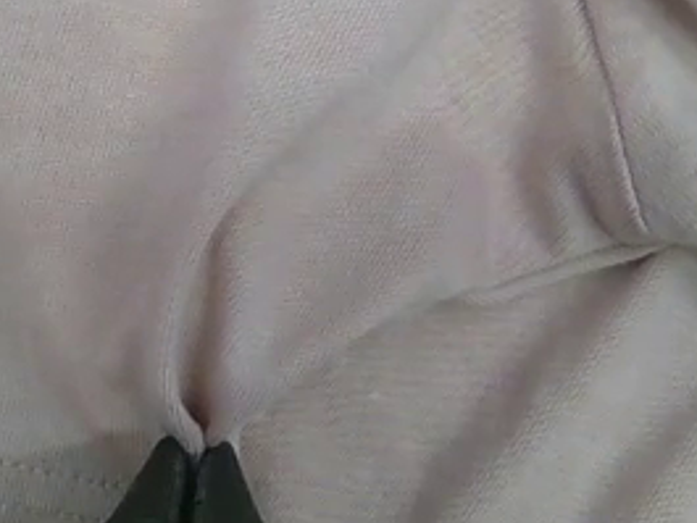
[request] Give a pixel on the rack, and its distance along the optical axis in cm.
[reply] Can't see any rack.
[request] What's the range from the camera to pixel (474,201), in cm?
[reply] 14.6 cm.
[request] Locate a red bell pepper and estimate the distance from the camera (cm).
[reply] Red bell pepper not visible.
